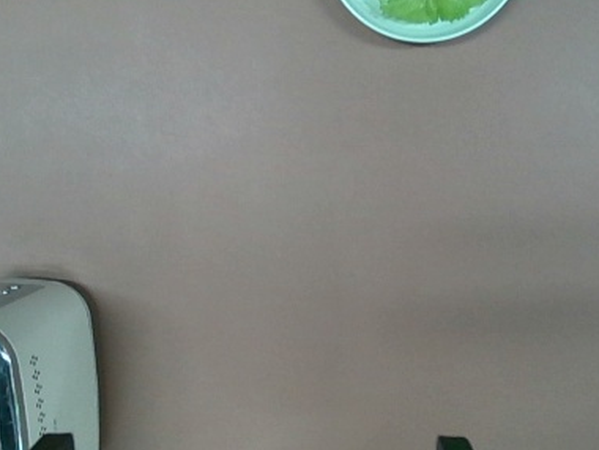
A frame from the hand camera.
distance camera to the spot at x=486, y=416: 0.666 m
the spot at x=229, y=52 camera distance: 0.642 m
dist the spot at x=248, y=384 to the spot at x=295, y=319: 0.092 m
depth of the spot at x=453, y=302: 0.655 m
